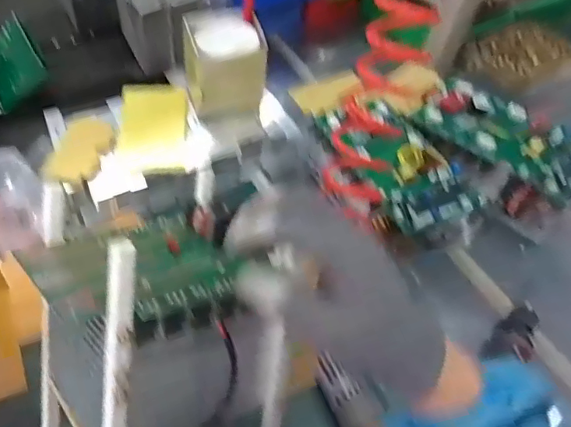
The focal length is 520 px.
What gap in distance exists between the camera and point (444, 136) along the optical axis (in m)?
0.793

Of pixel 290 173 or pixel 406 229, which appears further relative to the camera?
pixel 290 173

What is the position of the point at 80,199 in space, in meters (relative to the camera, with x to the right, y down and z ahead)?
(-0.290, -0.019, 0.685)

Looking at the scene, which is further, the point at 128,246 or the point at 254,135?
the point at 254,135

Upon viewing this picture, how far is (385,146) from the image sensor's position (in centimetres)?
72.9

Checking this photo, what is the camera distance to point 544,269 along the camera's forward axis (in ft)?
2.571

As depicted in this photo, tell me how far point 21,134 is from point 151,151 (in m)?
0.365

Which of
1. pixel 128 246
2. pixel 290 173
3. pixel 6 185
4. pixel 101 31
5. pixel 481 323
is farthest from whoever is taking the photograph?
pixel 101 31

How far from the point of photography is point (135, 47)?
0.990 meters

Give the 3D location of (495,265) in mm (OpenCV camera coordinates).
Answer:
(276, 67, 798)

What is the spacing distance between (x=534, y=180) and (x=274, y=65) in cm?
63.1

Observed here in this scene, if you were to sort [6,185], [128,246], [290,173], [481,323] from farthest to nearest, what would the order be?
[290,173]
[481,323]
[6,185]
[128,246]

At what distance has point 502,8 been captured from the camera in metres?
1.044

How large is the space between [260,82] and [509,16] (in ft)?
1.906

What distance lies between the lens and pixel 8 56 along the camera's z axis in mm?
931

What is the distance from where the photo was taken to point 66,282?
1.362ft

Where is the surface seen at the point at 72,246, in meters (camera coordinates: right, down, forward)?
(-0.183, 0.028, 0.417)

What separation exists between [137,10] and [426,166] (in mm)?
540

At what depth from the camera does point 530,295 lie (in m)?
0.766

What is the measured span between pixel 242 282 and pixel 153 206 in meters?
0.474

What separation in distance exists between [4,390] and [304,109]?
0.567 meters

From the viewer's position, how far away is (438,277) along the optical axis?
2.516 feet

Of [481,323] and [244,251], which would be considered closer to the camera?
[244,251]
